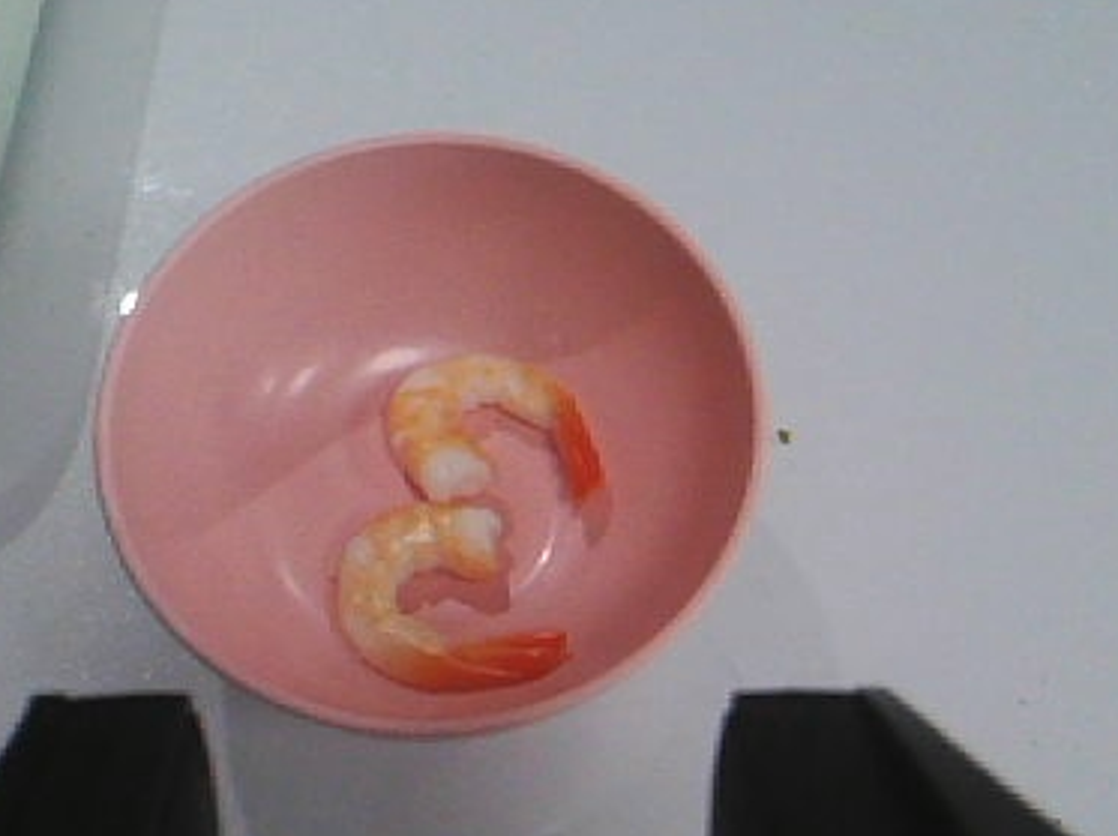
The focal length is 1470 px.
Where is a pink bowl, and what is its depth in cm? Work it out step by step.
Pixel: (382, 259)
Opposite edges: (205, 657), (652, 210)
Size in pixels = √((652 − 205)² + (657 − 210)²) = 632 px
True size ≈ 13.2 cm
Depth = focal length × true size ÷ size in pixels = 1470 × 13.2 ÷ 632 = 30.7 cm
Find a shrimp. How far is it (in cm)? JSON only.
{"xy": [421, 537], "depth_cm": 32.9}
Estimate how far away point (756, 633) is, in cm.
33.3
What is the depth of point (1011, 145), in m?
0.392
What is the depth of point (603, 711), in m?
0.326
